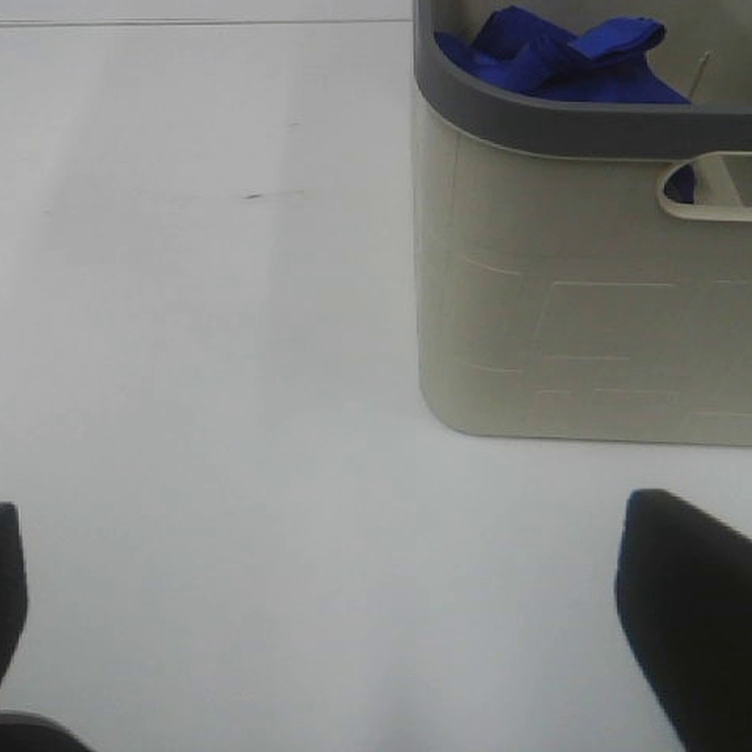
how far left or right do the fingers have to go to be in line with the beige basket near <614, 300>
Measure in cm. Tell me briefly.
Maybe 12.5 cm right.
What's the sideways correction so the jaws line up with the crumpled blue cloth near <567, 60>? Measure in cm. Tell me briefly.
Just about 15.3 cm right.
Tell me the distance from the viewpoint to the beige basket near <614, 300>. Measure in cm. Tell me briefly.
I'd say 32.0 cm.
